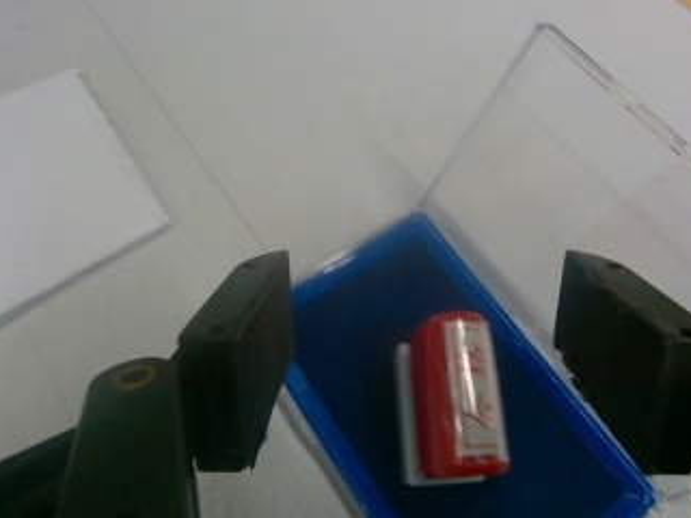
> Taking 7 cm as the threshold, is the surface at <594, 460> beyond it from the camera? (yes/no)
yes
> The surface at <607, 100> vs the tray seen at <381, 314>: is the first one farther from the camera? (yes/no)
yes
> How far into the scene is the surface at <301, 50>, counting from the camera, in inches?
10.0 in
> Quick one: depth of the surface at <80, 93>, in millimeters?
236 mm
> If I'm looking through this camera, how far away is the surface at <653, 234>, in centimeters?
20.7 cm
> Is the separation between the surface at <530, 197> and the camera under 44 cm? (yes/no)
yes
